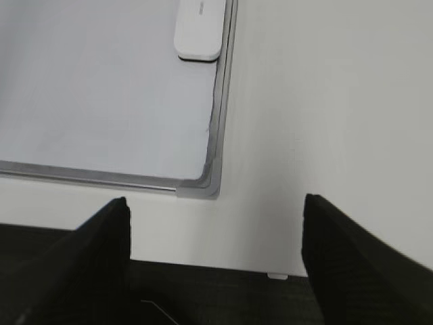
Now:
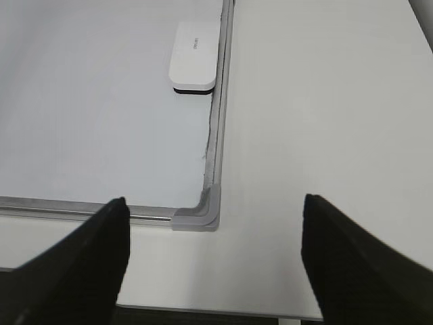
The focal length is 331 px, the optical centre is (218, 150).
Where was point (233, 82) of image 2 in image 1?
[237, 49]
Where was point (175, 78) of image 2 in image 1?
[180, 48]
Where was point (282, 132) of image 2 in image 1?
[282, 106]
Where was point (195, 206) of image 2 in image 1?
[199, 177]
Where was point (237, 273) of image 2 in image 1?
[232, 237]
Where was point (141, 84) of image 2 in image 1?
[146, 49]
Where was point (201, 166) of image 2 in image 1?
[204, 139]
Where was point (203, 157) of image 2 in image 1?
[207, 130]
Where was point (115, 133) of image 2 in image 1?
[122, 102]
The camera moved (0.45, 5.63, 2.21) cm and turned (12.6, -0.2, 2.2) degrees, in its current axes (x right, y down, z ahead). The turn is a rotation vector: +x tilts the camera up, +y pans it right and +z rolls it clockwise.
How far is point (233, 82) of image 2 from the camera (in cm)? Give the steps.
In image 1: (237, 49)
Lens distortion: small
Corrected for the turn = (237, 49) rotated by (-12.6, 0.2, -2.2) degrees = (235, 124)
Parallax in y = 124 - 82 = 42 px
Pixels from centre = 124 - 150 = -26 px
Depth = (focal length * move down - pixels from centre * move ahead) / parallax = (331 * 5.63 - (-26) * 2.21) / 42 = (1863.53 - (-57.46)) / 42 = 1920.99 / 42 = 45.7 cm
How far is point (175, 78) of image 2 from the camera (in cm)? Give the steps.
In image 1: (180, 48)
Lens distortion: small
Corrected for the turn = (180, 48) rotated by (-12.6, 0.2, -2.2) degrees = (180, 125)
Parallax in y = 125 - 78 = 47 px
Pixels from centre = 125 - 150 = -25 px
Depth = (focal length * move down - pixels from centre * move ahead) / parallax = (331 * 5.63 - (-25) * 2.21) / 47 = (1863.53 - (-55.25)) / 47 = 1918.78 / 47 = 40.8 cm
